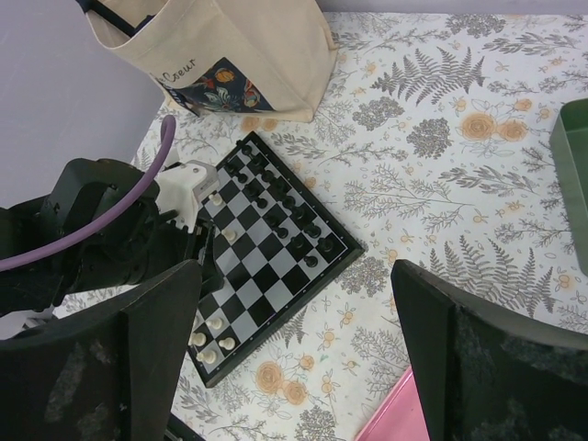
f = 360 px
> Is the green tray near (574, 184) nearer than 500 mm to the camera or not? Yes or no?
Yes
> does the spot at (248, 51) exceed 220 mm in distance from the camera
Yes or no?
Yes
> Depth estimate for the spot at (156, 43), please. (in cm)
42.0 cm
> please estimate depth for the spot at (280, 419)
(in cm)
44.7 cm
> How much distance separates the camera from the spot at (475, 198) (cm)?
43.7 cm
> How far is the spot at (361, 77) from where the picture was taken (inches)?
22.1 in
